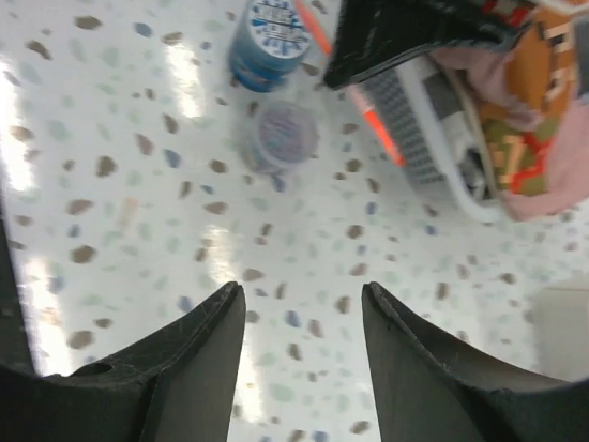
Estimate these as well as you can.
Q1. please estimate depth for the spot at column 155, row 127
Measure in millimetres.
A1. Approximately 389 millimetres.

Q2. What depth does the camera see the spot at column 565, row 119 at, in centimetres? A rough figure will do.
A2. 36 centimetres.

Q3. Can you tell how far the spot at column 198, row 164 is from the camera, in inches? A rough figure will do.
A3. I'd estimate 16 inches.

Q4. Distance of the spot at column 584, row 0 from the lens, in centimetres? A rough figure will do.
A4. About 19 centimetres.

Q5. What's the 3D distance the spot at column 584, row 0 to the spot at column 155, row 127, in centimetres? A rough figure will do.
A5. 33 centimetres

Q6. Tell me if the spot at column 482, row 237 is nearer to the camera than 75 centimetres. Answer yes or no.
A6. Yes.

